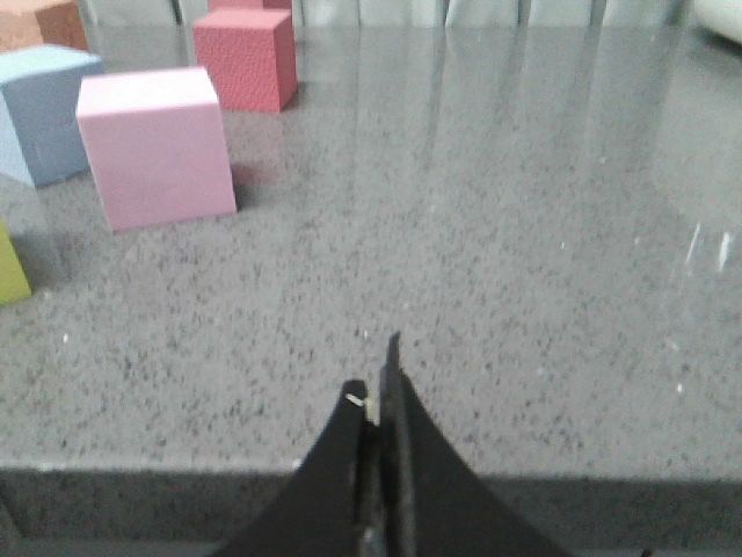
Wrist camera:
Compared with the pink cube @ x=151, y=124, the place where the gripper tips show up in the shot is lower.
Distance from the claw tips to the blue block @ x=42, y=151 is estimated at 0.299 m.
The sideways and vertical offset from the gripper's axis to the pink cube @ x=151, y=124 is 0.105 m to the left and 0.038 m up.
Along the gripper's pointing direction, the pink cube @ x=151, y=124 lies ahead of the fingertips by 0.174 m.
